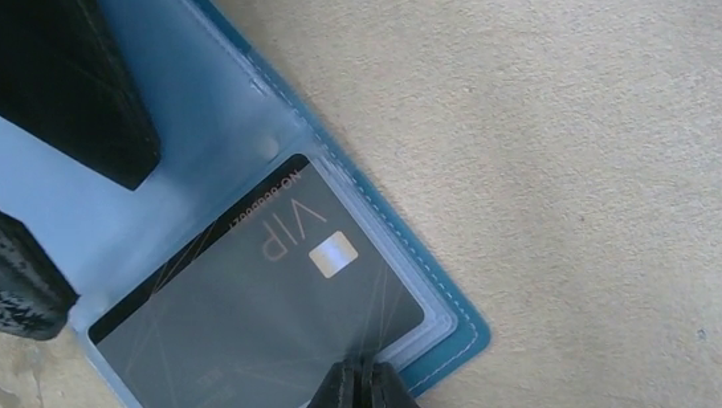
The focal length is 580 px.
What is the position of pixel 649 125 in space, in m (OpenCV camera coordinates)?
(0.071, -0.019, 0.140)

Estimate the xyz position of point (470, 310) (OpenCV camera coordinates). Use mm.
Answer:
(30, 29, 153)

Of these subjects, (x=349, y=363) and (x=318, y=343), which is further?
(x=318, y=343)

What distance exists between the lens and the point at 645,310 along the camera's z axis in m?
0.14

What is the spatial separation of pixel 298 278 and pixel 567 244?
0.07 metres

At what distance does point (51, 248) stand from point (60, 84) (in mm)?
57

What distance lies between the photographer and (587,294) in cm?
14.7

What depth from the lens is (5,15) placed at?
4.99 inches

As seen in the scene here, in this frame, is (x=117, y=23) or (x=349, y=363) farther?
(x=117, y=23)

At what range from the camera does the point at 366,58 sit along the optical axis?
0.15 meters

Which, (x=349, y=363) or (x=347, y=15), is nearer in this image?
(x=349, y=363)

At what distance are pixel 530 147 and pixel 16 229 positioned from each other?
11.5 centimetres

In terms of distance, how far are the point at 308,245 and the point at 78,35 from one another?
7.1cm

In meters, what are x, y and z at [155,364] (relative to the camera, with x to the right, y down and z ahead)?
(-0.059, 0.046, 0.163)

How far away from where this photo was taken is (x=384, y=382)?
11.5 centimetres

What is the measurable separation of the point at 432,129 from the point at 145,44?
8.0 cm

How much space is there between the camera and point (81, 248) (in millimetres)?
167

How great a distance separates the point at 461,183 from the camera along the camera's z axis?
151 mm

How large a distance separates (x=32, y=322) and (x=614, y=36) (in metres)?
0.14

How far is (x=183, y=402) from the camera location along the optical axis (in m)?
0.16

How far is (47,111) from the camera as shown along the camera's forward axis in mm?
141
